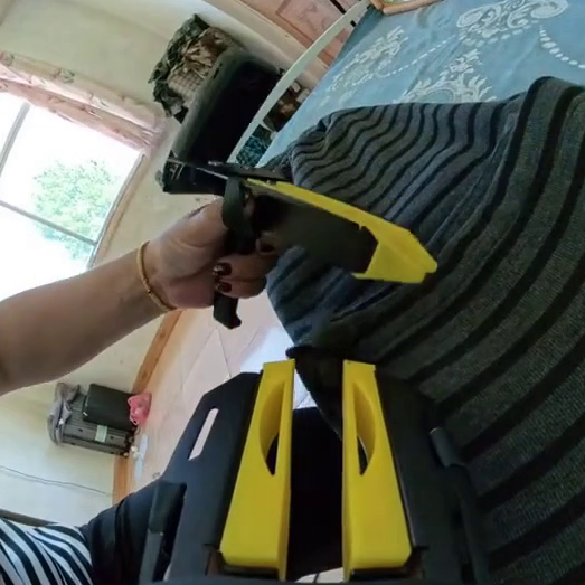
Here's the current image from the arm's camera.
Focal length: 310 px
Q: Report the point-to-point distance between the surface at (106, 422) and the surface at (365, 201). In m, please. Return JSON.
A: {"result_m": 4.22}
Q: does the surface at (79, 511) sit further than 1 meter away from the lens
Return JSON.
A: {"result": true}
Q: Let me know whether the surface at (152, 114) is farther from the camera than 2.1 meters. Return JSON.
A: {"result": true}
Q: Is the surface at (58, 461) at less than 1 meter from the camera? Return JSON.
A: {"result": false}
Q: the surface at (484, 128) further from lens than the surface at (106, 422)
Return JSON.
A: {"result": false}
